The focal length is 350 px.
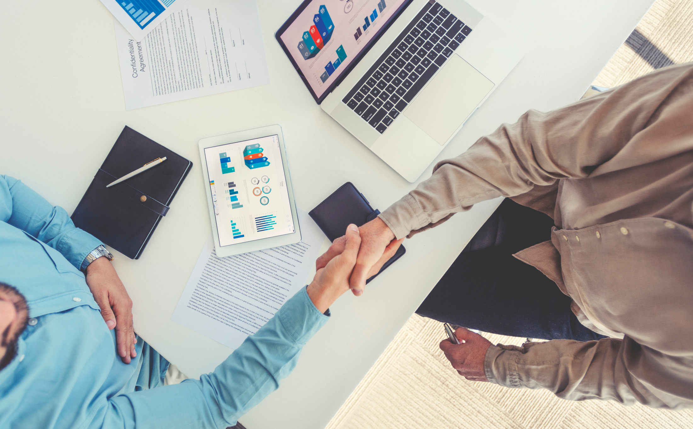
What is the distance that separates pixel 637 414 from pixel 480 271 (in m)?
1.10

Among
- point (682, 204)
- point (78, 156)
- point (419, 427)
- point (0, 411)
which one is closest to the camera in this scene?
point (682, 204)

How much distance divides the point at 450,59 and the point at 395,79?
122 mm

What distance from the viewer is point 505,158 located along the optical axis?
628 millimetres

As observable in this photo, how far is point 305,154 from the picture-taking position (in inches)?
31.0

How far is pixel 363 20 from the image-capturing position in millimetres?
728

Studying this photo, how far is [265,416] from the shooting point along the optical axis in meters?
0.75

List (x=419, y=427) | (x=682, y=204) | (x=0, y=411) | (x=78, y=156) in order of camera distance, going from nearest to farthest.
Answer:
(x=682, y=204) → (x=0, y=411) → (x=78, y=156) → (x=419, y=427)

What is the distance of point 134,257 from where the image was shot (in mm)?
789

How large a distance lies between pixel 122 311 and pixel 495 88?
948 millimetres

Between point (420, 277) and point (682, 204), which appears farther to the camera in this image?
point (420, 277)

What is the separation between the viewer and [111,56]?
83 centimetres

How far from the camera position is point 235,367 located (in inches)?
27.5

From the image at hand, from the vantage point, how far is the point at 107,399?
72 cm

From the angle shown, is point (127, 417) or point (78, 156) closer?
point (127, 417)

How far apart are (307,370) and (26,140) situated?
0.85 metres

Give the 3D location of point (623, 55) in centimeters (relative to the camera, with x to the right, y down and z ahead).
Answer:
(110, -63, 139)

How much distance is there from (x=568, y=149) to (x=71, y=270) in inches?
39.6

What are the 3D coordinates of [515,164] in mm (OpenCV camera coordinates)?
(300, -89, 623)

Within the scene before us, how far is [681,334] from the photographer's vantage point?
0.52 m

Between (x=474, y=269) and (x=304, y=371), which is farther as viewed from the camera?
(x=474, y=269)

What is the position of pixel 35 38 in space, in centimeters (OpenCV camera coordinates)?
(-74, -42, 83)

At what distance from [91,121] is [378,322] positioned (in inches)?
31.9
